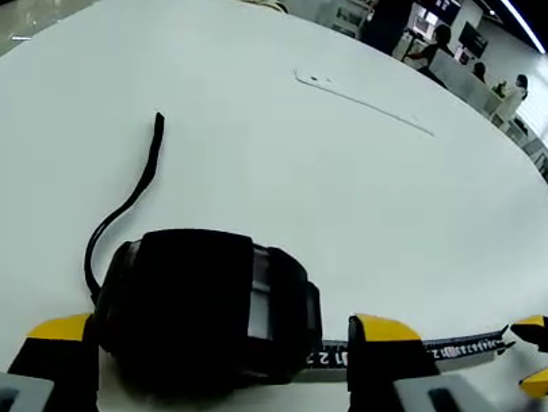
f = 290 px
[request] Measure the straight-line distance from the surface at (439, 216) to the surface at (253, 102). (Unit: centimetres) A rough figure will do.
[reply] A string stretched from the surface at (439, 216) to the surface at (253, 102) would measure 26 centimetres.
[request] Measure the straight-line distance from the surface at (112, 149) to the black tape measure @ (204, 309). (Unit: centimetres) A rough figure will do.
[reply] A string stretched from the surface at (112, 149) to the black tape measure @ (204, 309) would measure 18 centimetres.
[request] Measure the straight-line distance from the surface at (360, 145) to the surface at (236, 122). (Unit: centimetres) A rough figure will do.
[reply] A string stretched from the surface at (360, 145) to the surface at (236, 122) would measure 16 centimetres.
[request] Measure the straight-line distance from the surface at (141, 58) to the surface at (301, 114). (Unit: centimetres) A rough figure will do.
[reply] A string stretched from the surface at (141, 58) to the surface at (301, 114) would measure 22 centimetres.
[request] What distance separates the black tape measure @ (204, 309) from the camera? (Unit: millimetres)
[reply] The black tape measure @ (204, 309) appears at a camera distance of 70 millimetres.
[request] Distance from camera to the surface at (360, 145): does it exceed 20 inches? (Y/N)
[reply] N
